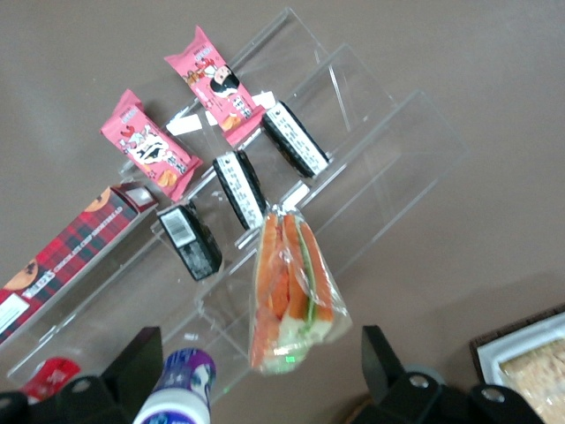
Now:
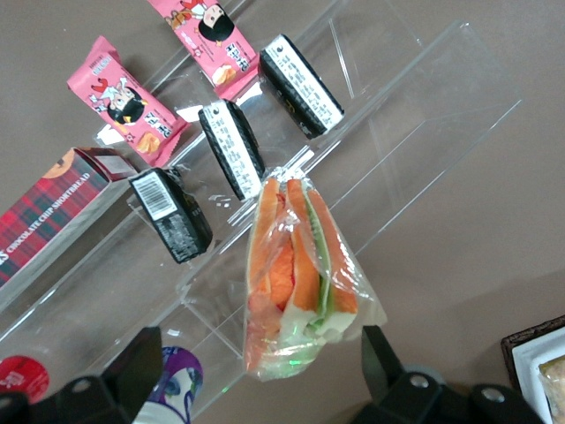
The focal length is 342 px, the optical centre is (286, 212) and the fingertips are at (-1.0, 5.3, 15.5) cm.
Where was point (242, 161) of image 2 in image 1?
[248, 199]
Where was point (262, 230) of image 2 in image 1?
[265, 258]
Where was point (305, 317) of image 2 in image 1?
[296, 325]
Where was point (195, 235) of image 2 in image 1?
[210, 258]
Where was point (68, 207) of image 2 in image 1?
[104, 234]
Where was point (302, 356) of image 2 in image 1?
[295, 354]
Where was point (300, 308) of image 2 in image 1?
[293, 318]
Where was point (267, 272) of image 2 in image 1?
[269, 292]
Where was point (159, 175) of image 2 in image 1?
[181, 211]
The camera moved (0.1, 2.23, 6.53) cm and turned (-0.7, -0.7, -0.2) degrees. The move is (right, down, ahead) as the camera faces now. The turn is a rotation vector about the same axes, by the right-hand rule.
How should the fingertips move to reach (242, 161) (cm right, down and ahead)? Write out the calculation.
Match in image 1: (248, 199)
Lens distortion: small
Without the rotation = (248, 199) rotated by (0.7, 0.7, 0.2) degrees = (252, 195)
Parallax in y = 195 - 161 = 34 px
Pixels from centre = 195 - 212 = -17 px
Depth = (focal length · move down - pixels from centre · move ahead) / parallax = (342 · 2.23 - (-17) · 6.53) / 34 = (762.66 - (-111.01)) / 34 = 873.67 / 34 = 25.7 cm
Right of the camera = (x - centre x) · depth / focal length = (242 - 286) · 25.7 / 342 = -3.3 cm
Down from the camera = (y - centre y) · depth / focal length = (161 - 212) · 25.7 / 342 = -3.8 cm
From the fingertips = (right, down, depth) - fingertips = (-3.3, -3.8, 25.7) - (-1.0, 5.3, 15.5) = (-2.3, -9.1, 10.2) cm
Between the fingers? no
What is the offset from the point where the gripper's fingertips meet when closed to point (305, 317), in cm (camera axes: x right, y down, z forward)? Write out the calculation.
Match in image 1: (296, 325)
Lens distortion: small
Without the rotation = (296, 325) rotated by (0.7, 0.7, 0.2) degrees = (300, 320)
Parallax in x = 300 - 305 = -5 px, too small to triangulate
Estimated depth ≈ 15.2 cm
Right of the camera = (x - centre x) · depth / focal length = (305 - 286) · 15.2 / 342 = 0.8 cm
Down from the camera = (y - centre y) · depth / focal length = (317 - 212) · 15.2 / 342 = 4.7 cm
From the fingertips = (right, down, depth) - fingertips = (0.8, 4.7, 15.2) - (-1.0, 5.3, 15.5) = (1.8, -0.6, -0.3) cm
Between the fingers? yes
